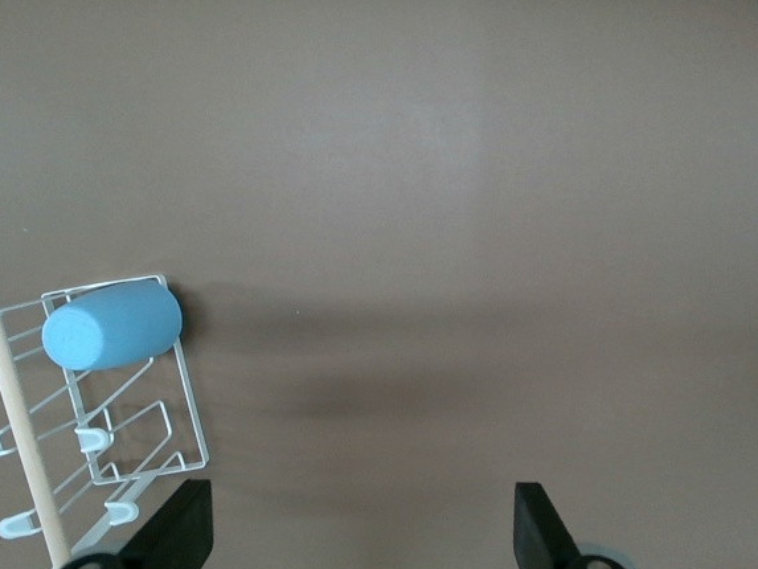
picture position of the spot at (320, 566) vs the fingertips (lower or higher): lower
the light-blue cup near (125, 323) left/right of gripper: left
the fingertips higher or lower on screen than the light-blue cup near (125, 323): lower
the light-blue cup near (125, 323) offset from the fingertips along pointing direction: 27.6cm
